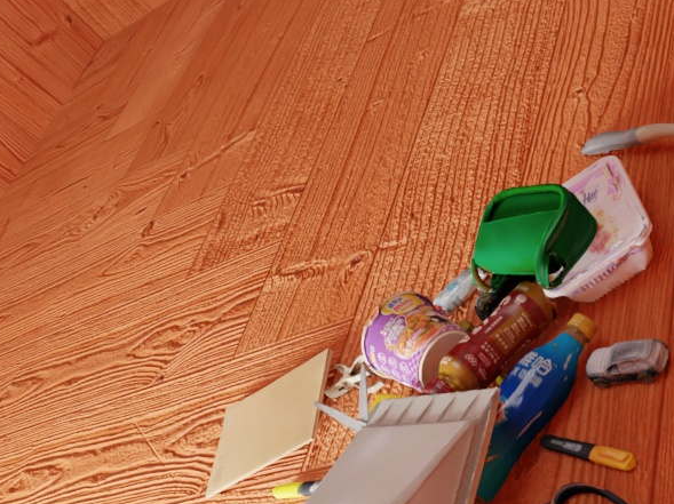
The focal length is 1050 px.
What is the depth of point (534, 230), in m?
1.109
